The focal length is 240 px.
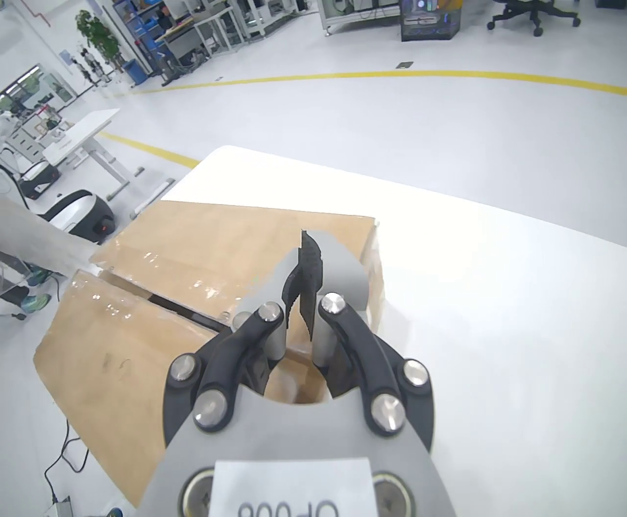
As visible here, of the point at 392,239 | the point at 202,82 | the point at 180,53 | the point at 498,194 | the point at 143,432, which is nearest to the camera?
the point at 143,432

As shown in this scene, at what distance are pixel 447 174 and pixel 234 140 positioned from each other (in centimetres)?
173.6

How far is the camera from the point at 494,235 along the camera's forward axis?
0.976 feet

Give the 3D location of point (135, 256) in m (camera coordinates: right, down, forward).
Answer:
(-0.173, 0.005, 0.244)

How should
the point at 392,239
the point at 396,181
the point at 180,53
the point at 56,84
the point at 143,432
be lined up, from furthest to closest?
the point at 56,84, the point at 180,53, the point at 396,181, the point at 392,239, the point at 143,432

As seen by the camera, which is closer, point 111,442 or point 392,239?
point 111,442

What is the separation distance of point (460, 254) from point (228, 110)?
9.387 feet

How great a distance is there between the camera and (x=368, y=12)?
2343 mm

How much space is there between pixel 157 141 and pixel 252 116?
51.14 inches

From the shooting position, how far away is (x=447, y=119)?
1.337 m

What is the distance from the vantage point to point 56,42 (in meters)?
4.314

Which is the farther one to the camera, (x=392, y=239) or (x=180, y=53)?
(x=180, y=53)

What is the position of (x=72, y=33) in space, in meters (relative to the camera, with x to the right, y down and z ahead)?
(-4.816, -4.669, 4.373)

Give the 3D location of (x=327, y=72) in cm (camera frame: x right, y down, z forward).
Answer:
(27.2, -175.9, 222.1)

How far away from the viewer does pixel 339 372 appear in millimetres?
81

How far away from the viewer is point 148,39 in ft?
13.726

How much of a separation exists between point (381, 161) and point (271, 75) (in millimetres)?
2197

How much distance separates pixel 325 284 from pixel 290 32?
4885mm

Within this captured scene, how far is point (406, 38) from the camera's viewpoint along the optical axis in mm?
2048

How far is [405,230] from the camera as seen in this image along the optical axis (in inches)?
13.78

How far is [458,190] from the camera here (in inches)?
41.99

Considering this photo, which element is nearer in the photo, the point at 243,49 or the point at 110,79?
the point at 243,49

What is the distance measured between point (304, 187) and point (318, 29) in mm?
3991
